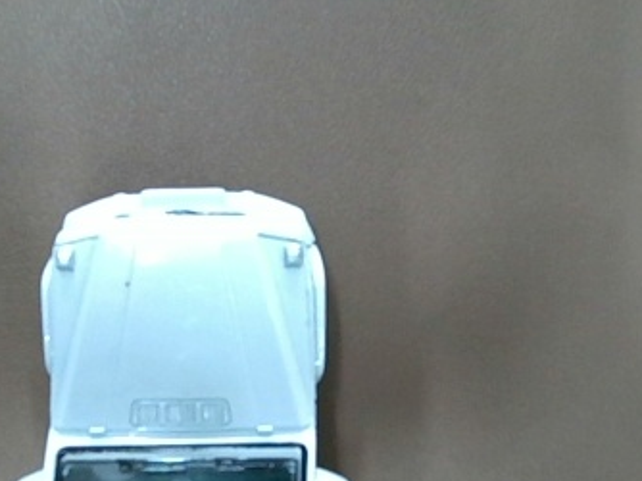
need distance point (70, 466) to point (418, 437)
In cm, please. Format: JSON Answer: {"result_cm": 7.7}
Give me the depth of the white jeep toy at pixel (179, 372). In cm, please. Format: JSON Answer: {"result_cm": 12.3}
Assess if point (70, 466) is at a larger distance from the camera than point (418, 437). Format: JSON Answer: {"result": false}
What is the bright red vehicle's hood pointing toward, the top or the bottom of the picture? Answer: The vehicle is white rather than red, and its hood points toward the top.
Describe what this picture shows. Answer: The front part of a white toy vehicle, seen from above, sits at the lower left on a plain brown surface.
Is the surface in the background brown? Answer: Yes, it is.
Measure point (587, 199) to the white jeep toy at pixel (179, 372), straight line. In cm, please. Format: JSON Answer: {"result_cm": 9.2}
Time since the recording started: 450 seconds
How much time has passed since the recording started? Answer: 450 seconds have passed since the recording started.
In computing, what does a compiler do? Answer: A compiler translates source code written by programmers into a lower-level form, such as machine code.
